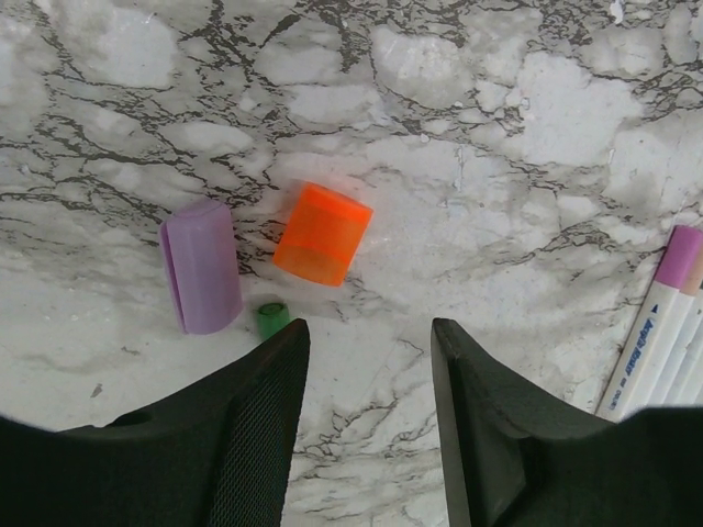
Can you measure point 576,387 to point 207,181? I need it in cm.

21.4 cm

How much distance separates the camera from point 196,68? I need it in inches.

5.9 in

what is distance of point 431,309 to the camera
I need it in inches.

8.1 in

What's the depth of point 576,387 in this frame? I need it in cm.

25.0 cm

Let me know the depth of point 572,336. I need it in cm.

23.4 cm

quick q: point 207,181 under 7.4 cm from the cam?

Nope

